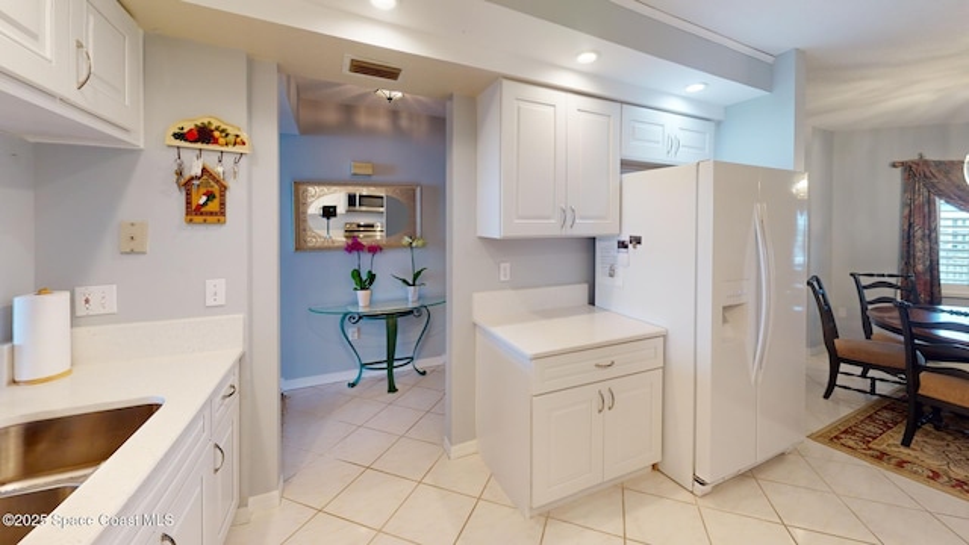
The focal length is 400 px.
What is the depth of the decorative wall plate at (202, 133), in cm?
174.9
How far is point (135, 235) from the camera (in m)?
1.67
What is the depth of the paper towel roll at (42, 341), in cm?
139.7
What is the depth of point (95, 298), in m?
1.63
